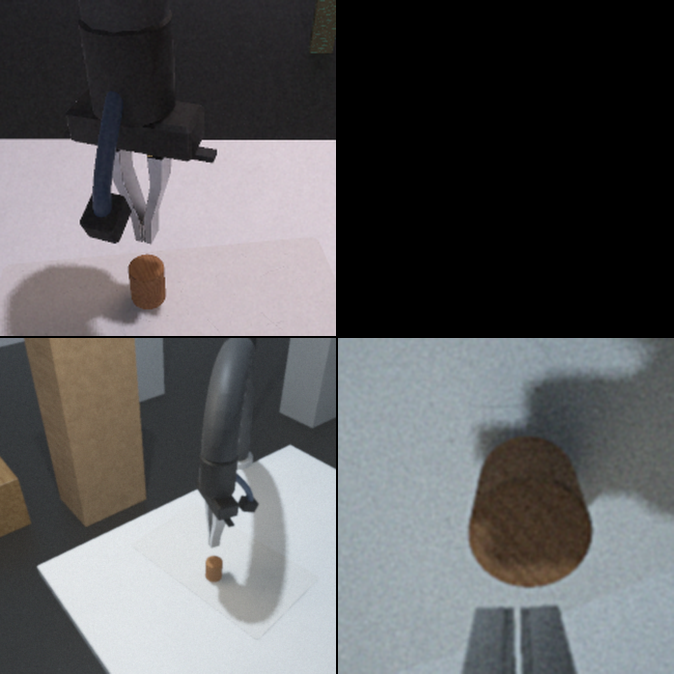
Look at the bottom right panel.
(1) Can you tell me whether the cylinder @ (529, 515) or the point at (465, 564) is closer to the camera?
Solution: cylinder @ (529, 515)
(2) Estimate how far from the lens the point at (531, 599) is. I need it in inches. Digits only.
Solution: 8
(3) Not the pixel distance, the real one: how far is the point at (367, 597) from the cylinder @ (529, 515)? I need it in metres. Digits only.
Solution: 0.11
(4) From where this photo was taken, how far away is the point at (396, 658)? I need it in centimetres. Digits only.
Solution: 22
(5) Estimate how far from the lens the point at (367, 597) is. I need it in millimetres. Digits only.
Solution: 204
